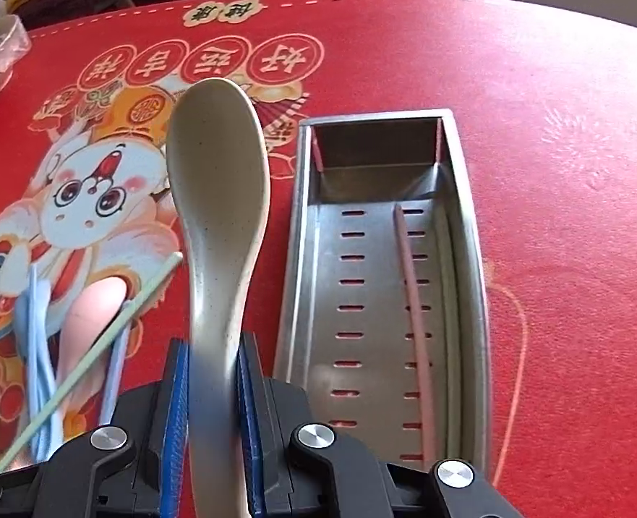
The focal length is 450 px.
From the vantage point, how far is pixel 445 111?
10.06 inches

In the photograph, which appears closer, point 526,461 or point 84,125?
point 526,461

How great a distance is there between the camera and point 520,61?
33.0 centimetres

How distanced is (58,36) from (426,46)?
0.515 m

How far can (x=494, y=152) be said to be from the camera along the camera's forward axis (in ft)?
0.938

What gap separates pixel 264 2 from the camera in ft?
1.436

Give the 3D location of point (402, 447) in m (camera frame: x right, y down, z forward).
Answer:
(0.044, 0.090, 0.202)

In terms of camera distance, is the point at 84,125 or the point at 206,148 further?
the point at 84,125

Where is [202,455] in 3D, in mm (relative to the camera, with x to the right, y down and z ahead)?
(-26, 49, 100)

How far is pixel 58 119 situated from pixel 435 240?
1.267ft

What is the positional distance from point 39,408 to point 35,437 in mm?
20

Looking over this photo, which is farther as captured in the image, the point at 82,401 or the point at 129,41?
the point at 129,41

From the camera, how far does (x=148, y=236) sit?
29.1 cm

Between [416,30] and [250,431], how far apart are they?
0.391 metres

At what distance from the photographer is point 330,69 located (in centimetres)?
35.5

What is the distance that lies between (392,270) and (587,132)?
19.4cm

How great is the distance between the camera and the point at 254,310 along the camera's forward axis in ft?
0.829

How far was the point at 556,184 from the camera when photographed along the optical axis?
0.871 feet

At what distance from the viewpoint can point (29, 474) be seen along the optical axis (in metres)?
0.062

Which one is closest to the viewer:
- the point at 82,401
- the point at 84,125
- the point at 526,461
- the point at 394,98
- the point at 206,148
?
the point at 206,148

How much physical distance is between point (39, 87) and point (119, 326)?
1.289ft

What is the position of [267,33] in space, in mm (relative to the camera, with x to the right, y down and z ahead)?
(-42, -222, 401)

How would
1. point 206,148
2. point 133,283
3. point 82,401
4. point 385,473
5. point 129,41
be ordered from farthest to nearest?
point 129,41
point 133,283
point 82,401
point 206,148
point 385,473
